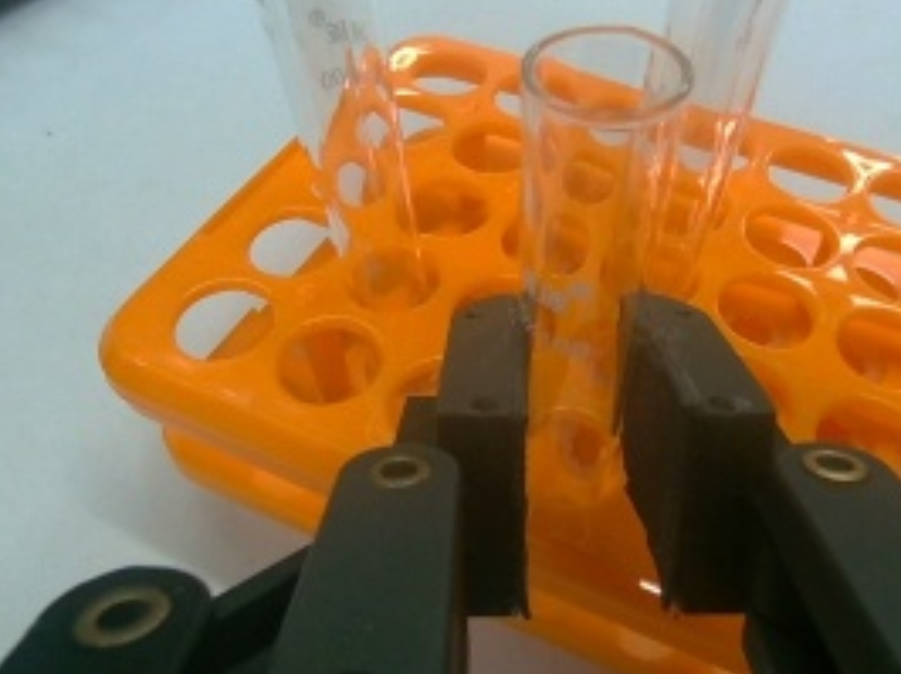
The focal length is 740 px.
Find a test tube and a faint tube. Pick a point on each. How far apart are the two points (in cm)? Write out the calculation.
Test tube: pixel (743, 8), depth ≈ 11.7 cm
Faint tube: pixel (333, 45), depth ≈ 10.9 cm
Offset in the image plane ≈ 6.4 cm
Depth offset = 11.7 − 10.9 = 0.8 cm
Distance = √(offset in the image plane² + depth offset²) = √(6.4² + 0.8²) = 6.4 cm
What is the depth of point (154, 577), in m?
0.062
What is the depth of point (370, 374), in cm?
13.1
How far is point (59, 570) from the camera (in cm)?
15.2
